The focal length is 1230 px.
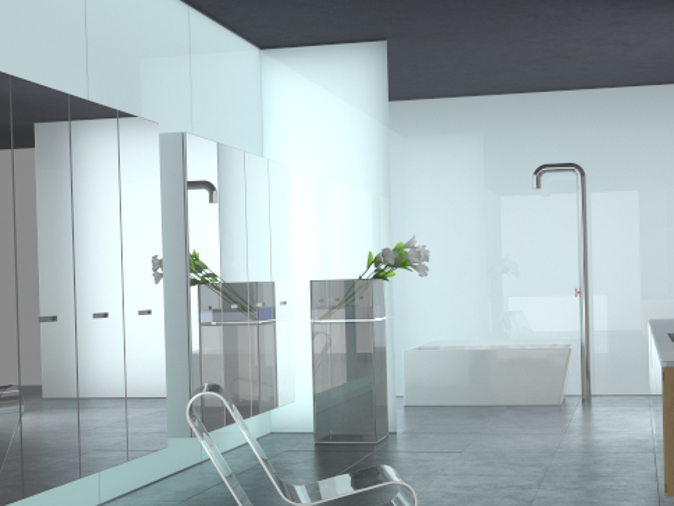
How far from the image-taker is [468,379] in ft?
47.0

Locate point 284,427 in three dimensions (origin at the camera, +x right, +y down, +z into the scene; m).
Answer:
(-0.51, 1.71, 12.09)

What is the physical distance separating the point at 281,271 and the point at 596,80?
540 centimetres

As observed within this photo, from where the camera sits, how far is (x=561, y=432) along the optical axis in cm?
1152

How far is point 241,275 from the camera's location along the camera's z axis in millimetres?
10116

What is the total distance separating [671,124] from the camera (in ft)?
49.2

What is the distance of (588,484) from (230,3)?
4848 millimetres

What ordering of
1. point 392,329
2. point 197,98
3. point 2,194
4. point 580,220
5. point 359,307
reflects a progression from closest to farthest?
point 2,194 < point 197,98 < point 359,307 < point 392,329 < point 580,220

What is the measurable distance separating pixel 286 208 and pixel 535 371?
13.9 feet

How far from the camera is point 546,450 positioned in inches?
406

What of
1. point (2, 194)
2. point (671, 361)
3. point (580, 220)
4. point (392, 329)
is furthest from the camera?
point (580, 220)

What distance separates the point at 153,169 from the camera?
329 inches

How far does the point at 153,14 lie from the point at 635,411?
6.85 metres

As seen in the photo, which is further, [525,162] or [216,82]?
[525,162]

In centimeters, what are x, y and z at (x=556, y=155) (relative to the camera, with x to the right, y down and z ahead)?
(271, -120, 1532)

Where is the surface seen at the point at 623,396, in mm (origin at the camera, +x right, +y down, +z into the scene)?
(3485, 1748, 14945)

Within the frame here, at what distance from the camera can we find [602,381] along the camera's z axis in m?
15.1

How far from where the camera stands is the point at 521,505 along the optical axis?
781 centimetres

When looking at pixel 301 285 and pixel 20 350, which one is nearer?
pixel 20 350

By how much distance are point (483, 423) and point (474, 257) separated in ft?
11.4

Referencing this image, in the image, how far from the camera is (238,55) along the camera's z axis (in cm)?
1155

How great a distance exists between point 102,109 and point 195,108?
9.23 feet

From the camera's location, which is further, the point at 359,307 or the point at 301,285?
the point at 301,285
